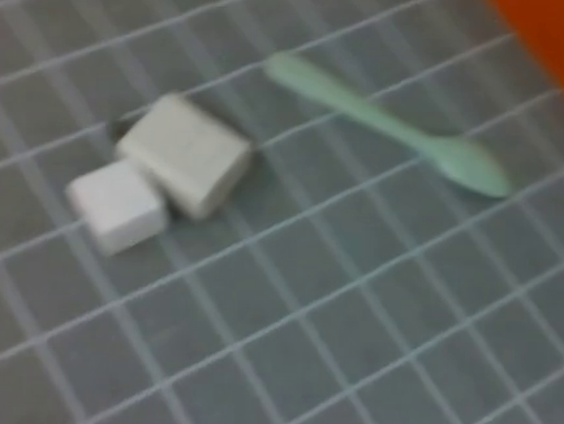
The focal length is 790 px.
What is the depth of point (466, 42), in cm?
51.1
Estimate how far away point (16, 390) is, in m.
0.365
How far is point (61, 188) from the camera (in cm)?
41.8
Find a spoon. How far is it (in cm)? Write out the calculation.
Pixel: (465, 161)
Edges: (265, 62), (509, 184)
Span in the image = √((509 - 265)² + (184 - 62)²) = 273 px
Real span ≈ 16.4 cm
Depth = focal length · real span / span in the image = 790 · 16.4 / 273 = 47.5 cm
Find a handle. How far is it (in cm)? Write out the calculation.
Pixel: (288, 69)
Edges: (269, 59), (424, 142)
Span in the image = √((424 - 269)² + (142 - 59)²) = 176 px
Real span ≈ 10.8 cm
Depth = focal length · real span / span in the image = 790 · 10.8 / 176 = 48.5 cm
